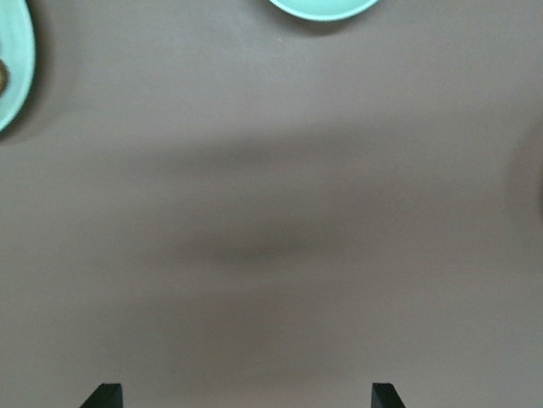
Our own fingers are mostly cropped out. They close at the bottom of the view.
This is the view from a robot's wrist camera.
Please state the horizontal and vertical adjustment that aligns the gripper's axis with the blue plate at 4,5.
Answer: 21.5 centimetres left / 23.4 centimetres up
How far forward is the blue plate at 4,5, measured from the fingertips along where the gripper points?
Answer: approx. 20.5 centimetres
